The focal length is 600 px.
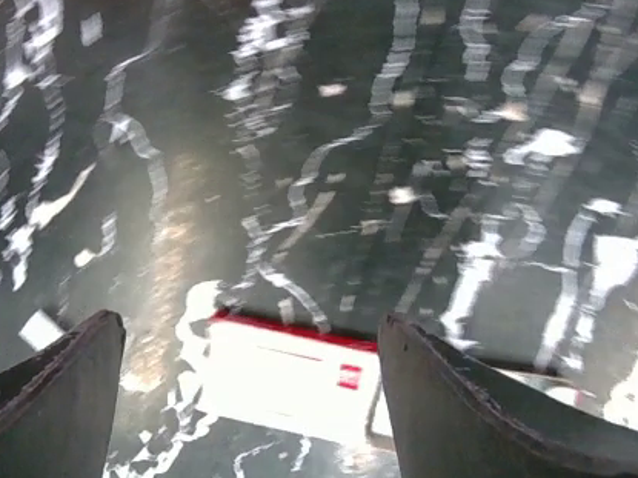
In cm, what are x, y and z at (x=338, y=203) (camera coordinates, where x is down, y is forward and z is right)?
(-1.4, 23.8, 0.7)

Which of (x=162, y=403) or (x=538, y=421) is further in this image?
(x=162, y=403)

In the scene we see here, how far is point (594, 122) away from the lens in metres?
0.226

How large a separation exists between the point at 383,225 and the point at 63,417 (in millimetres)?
160

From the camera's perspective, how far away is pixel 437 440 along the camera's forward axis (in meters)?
0.103

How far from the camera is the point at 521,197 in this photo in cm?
23.1

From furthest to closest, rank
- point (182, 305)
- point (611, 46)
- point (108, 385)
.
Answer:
point (182, 305), point (611, 46), point (108, 385)

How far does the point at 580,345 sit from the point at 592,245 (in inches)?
1.50

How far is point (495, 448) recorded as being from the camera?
0.258ft

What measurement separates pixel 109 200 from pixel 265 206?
0.067 metres

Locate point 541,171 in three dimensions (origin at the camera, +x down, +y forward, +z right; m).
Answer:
(-0.025, 0.230, 0.081)

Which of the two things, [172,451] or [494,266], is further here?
[172,451]

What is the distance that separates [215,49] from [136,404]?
0.508ft

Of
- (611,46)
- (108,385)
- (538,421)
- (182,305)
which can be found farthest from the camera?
(182,305)

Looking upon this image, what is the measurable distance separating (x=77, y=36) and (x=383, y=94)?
128mm

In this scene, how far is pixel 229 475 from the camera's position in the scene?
257 mm

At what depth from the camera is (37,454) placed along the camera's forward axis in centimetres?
8.5

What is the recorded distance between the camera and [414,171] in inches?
9.22

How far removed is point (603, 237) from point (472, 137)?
0.060m

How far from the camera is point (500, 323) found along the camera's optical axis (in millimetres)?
237

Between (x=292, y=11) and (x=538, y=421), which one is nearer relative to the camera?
(x=538, y=421)

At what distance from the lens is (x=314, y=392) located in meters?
0.236

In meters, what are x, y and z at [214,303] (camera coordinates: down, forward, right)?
(0.027, 0.248, -0.044)
